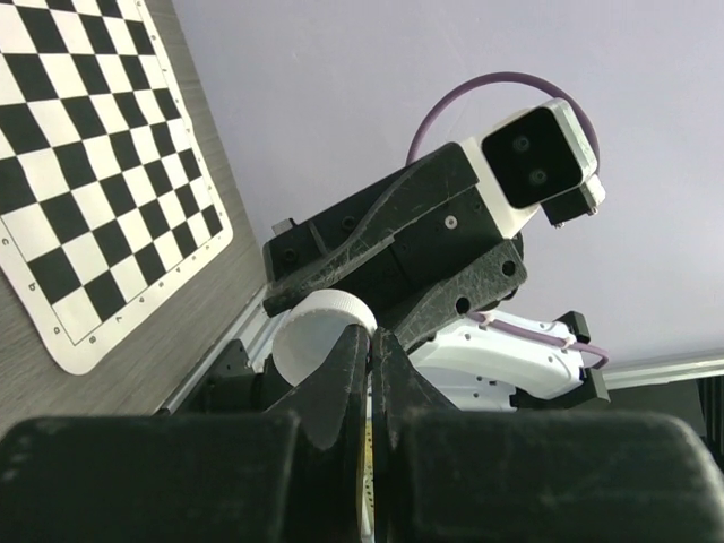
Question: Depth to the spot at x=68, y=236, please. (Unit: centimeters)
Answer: 41

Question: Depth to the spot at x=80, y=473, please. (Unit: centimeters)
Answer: 3

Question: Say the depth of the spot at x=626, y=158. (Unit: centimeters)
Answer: 66

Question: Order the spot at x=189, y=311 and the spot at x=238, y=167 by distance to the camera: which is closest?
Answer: spot at x=189, y=311

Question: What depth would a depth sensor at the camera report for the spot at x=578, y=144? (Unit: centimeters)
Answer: 22

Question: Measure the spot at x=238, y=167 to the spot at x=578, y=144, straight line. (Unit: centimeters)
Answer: 60

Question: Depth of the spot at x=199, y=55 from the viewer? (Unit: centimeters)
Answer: 68

